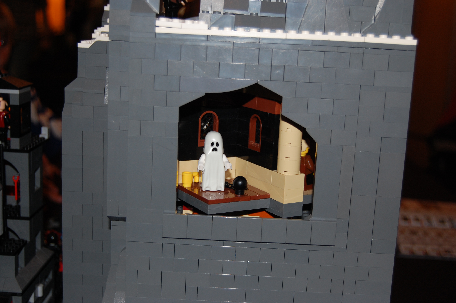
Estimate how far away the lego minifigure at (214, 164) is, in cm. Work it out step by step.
Opposite edges: (220, 134), (204, 191)
True size ≈ 4.1 cm
Apparent size = √((220 - 204)² + (191 - 134)²) = 59 px
Focal length ≈ 640 px
Depth = focal length × true size / apparent size = 640 × 4.1 / 59 = 44.5 cm
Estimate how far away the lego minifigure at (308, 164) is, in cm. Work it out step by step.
Opposite edges: (306, 139), (306, 190)
True size ≈ 3.6 cm
Apparent size = 190 - 139 = 51 px
Depth = focal length × true size / apparent size = 640 × 3.6 / 51 = 45.2 cm
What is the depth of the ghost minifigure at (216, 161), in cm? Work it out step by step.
Opposite edges: (219, 133), (203, 190)
True size ≈ 4.1 cm
Apparent size = √((219 - 203)² + (190 - 133)²) = 59 px
Depth = focal length × true size / apparent size = 640 × 4.1 / 59 = 44.5 cm
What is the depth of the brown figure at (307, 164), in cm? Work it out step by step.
Opposite edges: (307, 139), (307, 190)
True size ≈ 3.7 cm
Apparent size = 190 - 139 = 51 px
Depth = focal length × true size / apparent size = 640 × 3.7 / 51 = 46.4 cm
